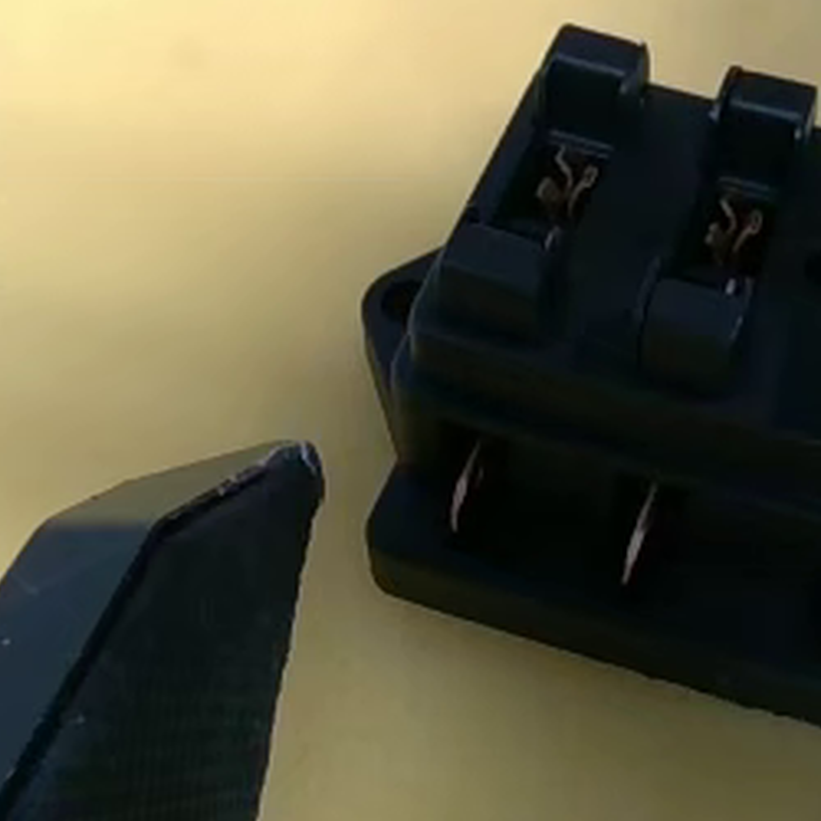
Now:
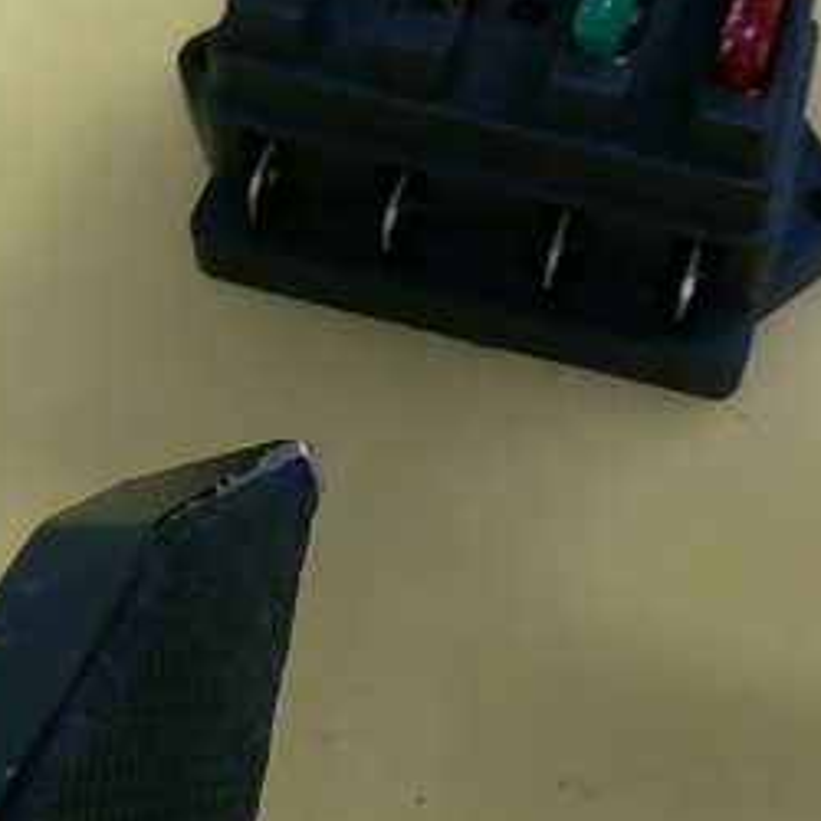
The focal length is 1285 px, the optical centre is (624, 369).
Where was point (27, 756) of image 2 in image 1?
on the gripper
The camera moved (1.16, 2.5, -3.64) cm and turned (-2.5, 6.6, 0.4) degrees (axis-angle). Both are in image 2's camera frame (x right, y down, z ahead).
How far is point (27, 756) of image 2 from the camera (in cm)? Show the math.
Match in image 1: it moves with the camera, so can't triangulate
Estimated depth ≈ 5.8 cm
